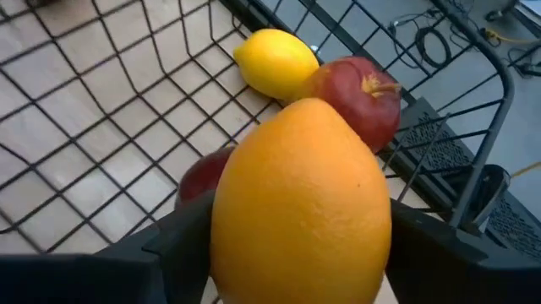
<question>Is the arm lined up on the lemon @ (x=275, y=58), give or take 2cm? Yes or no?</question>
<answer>No.</answer>
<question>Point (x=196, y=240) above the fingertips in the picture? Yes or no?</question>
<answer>No.</answer>
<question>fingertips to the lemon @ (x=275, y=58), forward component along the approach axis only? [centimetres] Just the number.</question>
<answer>12.6</answer>
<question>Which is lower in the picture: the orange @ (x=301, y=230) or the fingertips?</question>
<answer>The orange @ (x=301, y=230).</answer>
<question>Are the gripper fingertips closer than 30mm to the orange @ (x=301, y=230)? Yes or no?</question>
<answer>No.</answer>
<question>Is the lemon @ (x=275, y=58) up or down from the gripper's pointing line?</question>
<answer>up</answer>
